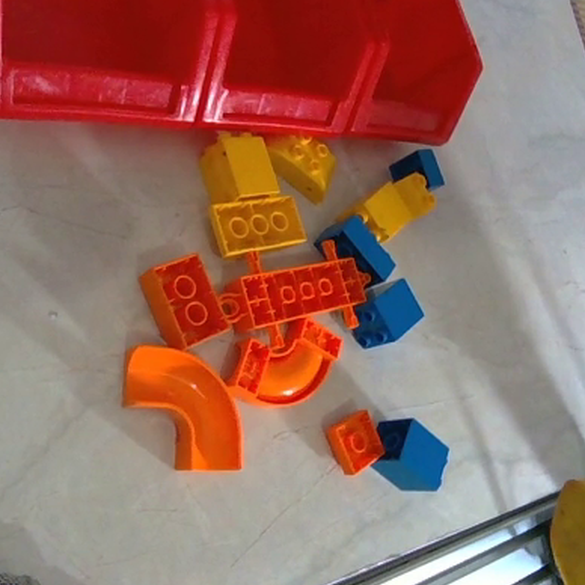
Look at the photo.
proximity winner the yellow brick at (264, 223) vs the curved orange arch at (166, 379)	The curved orange arch
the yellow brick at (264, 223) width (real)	32 millimetres
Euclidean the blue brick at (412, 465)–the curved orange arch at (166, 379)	171 millimetres
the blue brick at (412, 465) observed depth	375 millimetres
